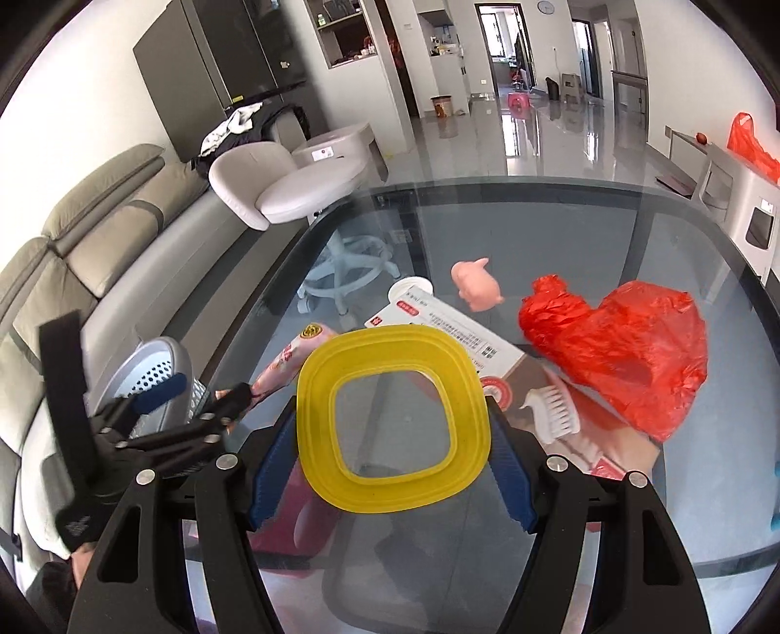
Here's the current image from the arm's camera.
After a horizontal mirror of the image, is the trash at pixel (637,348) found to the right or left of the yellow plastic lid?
left
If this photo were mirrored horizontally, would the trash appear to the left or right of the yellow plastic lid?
left
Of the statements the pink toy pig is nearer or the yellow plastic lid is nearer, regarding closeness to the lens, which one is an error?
the pink toy pig is nearer
